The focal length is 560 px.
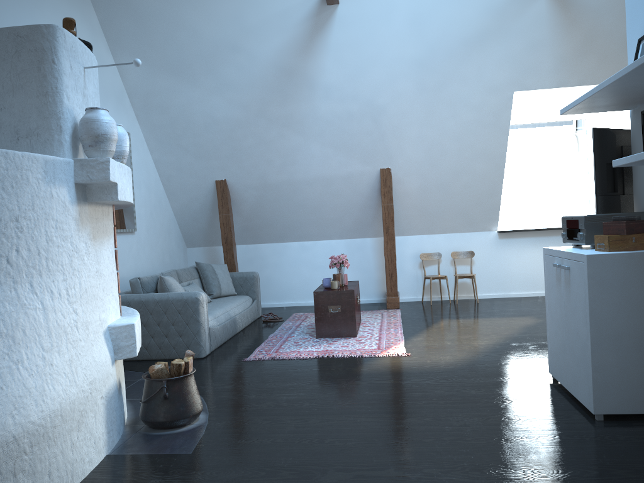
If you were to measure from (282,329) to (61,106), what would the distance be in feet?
12.9

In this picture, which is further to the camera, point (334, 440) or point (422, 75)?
point (422, 75)

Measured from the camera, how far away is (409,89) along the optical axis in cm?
651

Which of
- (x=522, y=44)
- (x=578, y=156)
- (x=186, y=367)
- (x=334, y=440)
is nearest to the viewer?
(x=334, y=440)

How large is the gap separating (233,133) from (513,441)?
17.2 ft

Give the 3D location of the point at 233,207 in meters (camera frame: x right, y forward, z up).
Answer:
(-1.25, 7.86, 0.48)

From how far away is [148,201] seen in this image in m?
7.17

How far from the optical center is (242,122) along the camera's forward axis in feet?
22.7

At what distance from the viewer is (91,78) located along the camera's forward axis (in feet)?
11.0

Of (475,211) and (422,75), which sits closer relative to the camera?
(422,75)

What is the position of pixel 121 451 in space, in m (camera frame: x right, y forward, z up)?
(-1.09, 3.04, -1.15)

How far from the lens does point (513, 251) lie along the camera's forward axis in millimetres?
7875

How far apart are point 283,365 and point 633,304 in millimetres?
2739

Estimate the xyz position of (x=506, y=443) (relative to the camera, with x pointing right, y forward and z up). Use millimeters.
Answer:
(939, 2837, -1028)

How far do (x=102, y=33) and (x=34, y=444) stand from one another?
5.17 m

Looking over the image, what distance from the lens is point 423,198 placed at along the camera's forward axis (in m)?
7.57

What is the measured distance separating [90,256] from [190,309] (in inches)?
82.9

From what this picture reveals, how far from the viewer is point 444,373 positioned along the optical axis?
166 inches

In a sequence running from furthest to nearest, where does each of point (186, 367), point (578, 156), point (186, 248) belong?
point (578, 156) → point (186, 248) → point (186, 367)

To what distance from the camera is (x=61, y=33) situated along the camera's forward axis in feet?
9.75

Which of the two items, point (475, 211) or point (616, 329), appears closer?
point (616, 329)

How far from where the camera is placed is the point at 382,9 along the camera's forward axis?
5.90 metres

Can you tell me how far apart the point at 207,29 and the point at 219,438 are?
4630 mm
